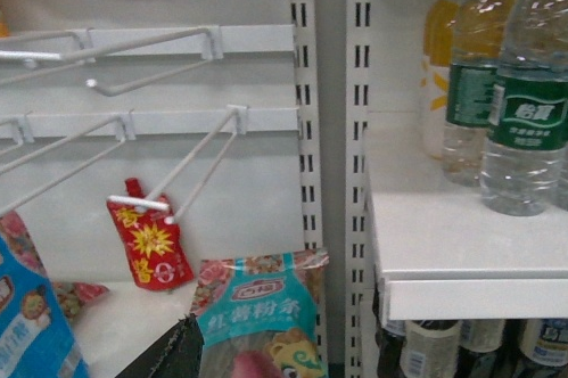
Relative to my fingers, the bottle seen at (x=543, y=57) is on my right.
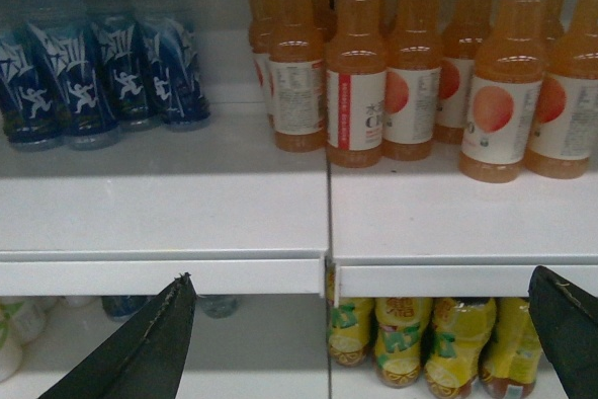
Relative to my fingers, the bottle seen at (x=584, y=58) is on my right.
